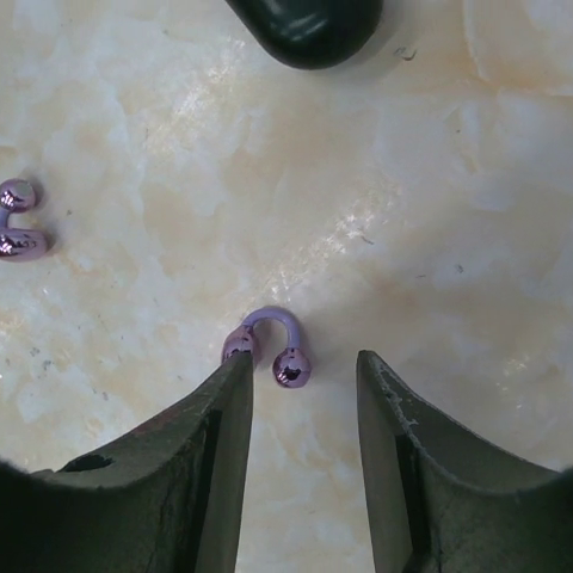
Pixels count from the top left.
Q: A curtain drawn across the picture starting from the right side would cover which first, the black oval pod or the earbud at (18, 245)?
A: the black oval pod
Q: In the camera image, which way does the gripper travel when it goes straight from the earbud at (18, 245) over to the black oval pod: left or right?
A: right
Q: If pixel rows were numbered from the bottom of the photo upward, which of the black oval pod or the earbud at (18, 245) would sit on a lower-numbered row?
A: the earbud
